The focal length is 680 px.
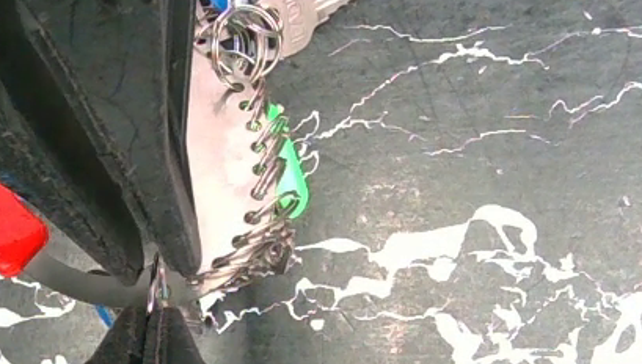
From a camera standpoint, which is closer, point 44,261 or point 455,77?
point 44,261

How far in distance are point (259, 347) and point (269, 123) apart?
0.086 metres

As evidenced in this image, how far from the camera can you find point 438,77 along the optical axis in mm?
235

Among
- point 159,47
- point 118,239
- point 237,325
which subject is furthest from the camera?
point 237,325

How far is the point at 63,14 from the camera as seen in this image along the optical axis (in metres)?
0.084

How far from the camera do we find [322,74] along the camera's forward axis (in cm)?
23.3

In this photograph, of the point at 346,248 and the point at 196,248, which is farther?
the point at 346,248

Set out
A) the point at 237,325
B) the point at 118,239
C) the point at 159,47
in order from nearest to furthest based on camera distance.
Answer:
1. the point at 159,47
2. the point at 118,239
3. the point at 237,325

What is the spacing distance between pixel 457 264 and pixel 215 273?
0.311 ft

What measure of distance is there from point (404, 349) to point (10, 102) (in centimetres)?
16.3

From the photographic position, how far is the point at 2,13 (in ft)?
0.299

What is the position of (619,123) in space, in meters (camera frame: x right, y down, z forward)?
(0.091, -0.018, 0.236)

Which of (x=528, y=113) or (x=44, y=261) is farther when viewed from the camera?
(x=528, y=113)

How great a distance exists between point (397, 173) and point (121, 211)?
119 mm

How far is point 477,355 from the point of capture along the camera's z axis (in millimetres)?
227

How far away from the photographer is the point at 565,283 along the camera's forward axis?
23.0cm

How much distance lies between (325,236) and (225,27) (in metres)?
0.080

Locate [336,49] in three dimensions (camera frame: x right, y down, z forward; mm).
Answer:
(4, -43, 234)

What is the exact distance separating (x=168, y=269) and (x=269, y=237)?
0.033 m

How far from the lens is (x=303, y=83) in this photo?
233 mm

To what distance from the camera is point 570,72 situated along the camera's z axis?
237 mm

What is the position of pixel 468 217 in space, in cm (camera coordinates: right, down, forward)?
(4.6, 1.2, 23.1)

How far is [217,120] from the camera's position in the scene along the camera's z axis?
16.9 centimetres
